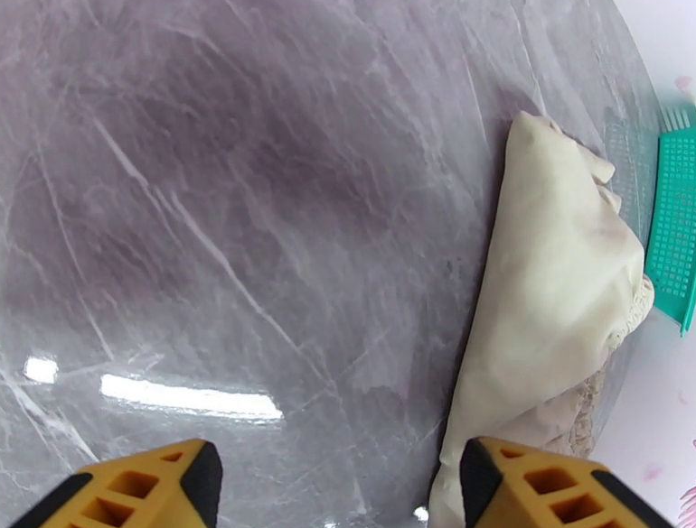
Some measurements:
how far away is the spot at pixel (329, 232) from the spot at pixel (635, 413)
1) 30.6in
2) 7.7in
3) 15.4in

1

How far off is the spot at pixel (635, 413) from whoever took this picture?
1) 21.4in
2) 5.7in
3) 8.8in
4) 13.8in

1

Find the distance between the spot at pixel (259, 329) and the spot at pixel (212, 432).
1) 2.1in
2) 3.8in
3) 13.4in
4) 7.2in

1

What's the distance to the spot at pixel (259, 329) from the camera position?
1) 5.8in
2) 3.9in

1

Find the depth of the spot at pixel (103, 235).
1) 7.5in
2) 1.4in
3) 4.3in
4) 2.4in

3

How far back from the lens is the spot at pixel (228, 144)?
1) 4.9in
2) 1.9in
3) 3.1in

1

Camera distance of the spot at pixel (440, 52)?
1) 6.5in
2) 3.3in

1

